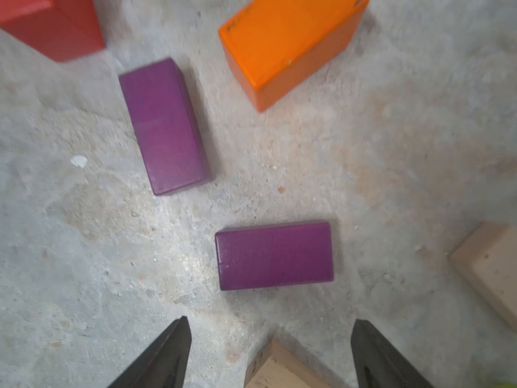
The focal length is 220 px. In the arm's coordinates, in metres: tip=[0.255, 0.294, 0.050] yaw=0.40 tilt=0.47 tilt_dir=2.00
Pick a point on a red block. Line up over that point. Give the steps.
Red block: at (56, 26)
Where the gripper would land: (274, 293)
Offset right in the image ≈ -0.103 m
Offset up in the image ≈ 0.125 m
Image right, in the arm's axes = (cos(yaw), sin(yaw)) = (cos(0.40), sin(0.40)) = (0.921, 0.389)
Image up, in the arm's axes = (-sin(yaw), cos(yaw)) = (-0.389, 0.921)
Move = offset right · image right + offset up · image up = -0.103 · (0.921, 0.389) + 0.125 · (-0.389, 0.921) = (-0.143, 0.075) m
New position = tip + move = (0.255, 0.294) + (-0.143, 0.075) = (0.112, 0.369) m
Distance to move = √((-0.143)² + 0.075²) = 0.161 m
Lined up before moving (within 0.02 m)? 0.161 ≥ 0.02, so no
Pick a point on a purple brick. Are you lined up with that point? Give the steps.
Purple brick: at (155, 92)
Where the gripper would land: (274, 293)
Offset right in the image ≈ -0.060 m
Offset up in the image ≈ 0.100 m
Image right, in the arm's axes = (cos(yaw), sin(yaw)) = (cos(0.40), sin(0.40)) = (0.921, 0.389)
Image up, in the arm's axes = (-sin(yaw), cos(yaw)) = (-0.389, 0.921)
Move = offset right · image right + offset up · image up = -0.060 · (0.921, 0.389) + 0.100 · (-0.389, 0.921) = (-0.094, 0.069) m
New position = tip + move = (0.255, 0.294) + (-0.094, 0.069) = (0.161, 0.363) m
Distance to move = √((-0.094)² + 0.069²) = 0.117 m
Lined up (within 0.02 m)? 0.117 ≥ 0.02, so no
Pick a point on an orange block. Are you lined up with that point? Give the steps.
Orange block: at (282, 38)
Where the gripper would land: (274, 293)
Offset right in the image ≈ 0.003 m
Offset up in the image ≈ 0.114 m
Image right, in the arm's axes = (cos(yaw), sin(yaw)) = (cos(0.40), sin(0.40)) = (0.921, 0.389)
Image up, in the arm's axes = (-sin(yaw), cos(yaw)) = (-0.389, 0.921)
Move = offset right · image right + offset up · image up = 0.003 · (0.921, 0.389) + 0.114 · (-0.389, 0.921) = (-0.042, 0.106) m
New position = tip + move = (0.255, 0.294) + (-0.042, 0.106) = (0.213, 0.400) m
Distance to move = √((-0.042)² + 0.106²) = 0.114 m
Lined up (within 0.02 m)? 0.114 ≥ 0.02, so no
